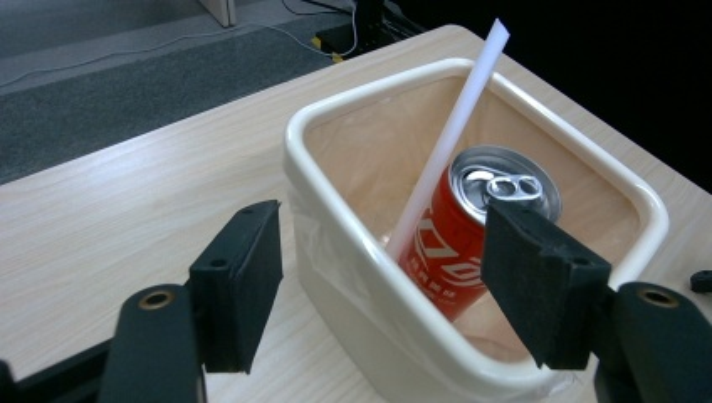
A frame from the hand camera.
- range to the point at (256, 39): 153.2 centimeters.
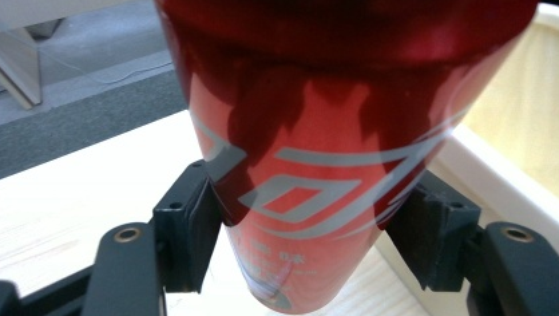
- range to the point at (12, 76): 121.1 centimeters.
